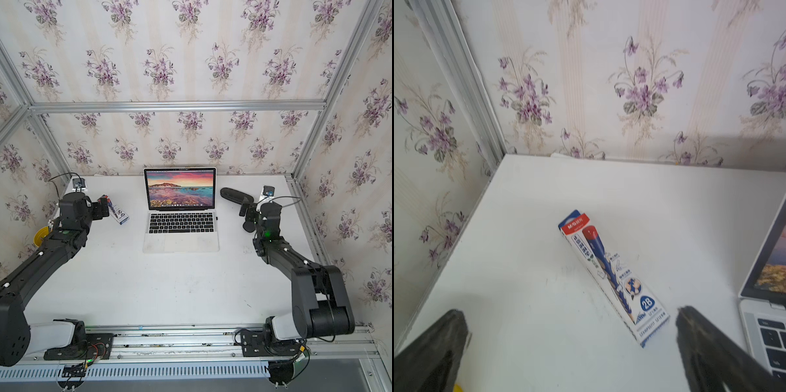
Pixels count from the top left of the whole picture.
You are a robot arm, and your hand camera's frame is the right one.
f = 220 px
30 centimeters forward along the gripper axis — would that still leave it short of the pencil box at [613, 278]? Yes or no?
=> No
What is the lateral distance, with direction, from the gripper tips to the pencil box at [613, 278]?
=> Roughly 5.6 centimeters right for the pencil box at [613, 278].
